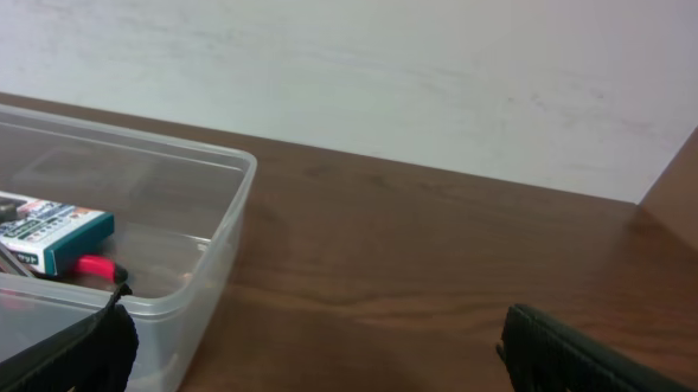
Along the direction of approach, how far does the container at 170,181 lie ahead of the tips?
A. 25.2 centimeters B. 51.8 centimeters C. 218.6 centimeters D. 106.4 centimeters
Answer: A
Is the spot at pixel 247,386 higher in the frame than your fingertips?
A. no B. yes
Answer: A
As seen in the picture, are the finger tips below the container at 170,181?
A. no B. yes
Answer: B
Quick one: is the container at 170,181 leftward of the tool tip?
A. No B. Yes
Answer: B
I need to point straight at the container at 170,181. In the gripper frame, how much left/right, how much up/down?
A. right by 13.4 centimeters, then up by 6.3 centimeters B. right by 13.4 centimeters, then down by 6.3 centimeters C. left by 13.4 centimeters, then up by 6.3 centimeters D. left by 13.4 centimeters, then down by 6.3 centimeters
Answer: D
